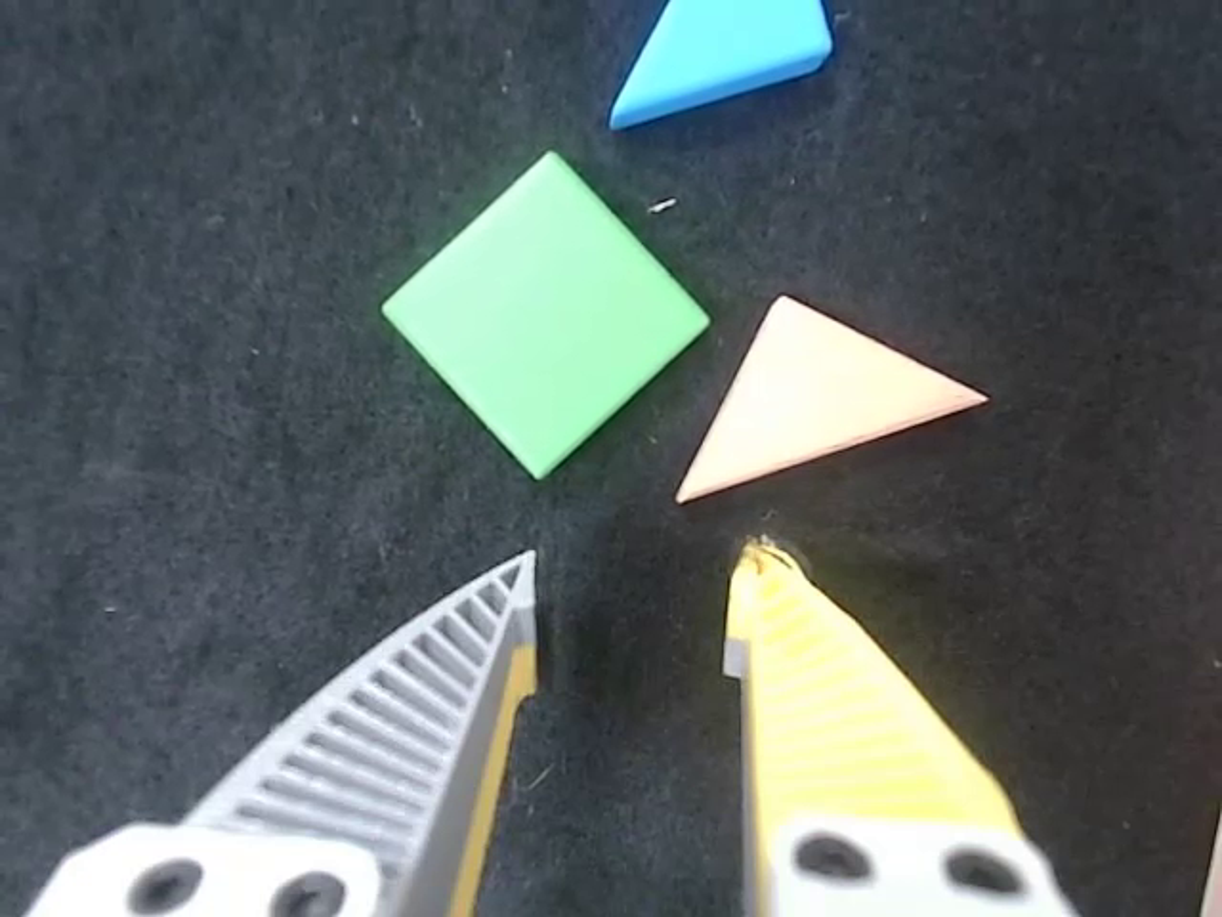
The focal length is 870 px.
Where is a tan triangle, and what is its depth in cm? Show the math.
Location: (821, 390)
Edges: (782, 298), (833, 452)
Size in pixels = sqrt((833 - 782)^2 + (452 - 298)^2) = 162 px
Physical size ≈ 2.4 cm
Depth = focal length * physical size / size in pixels = 870 * 2.4 / 162 = 12.9 cm
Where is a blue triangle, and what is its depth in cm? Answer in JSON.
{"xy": [711, 48], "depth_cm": 12.9}
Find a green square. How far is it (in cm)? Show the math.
Location: (545, 314)
Edges: (467, 229), (626, 402)
Size in pixels = sqrt((626 - 467)^2 + (402 - 229)^2) = 235 px
Physical size ≈ 3.5 cm
Depth = focal length * physical size / size in pixels = 870 * 3.5 / 235 = 13.0 cm
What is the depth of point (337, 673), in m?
0.14
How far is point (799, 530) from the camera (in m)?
0.14
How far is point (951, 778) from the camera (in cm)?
8.1
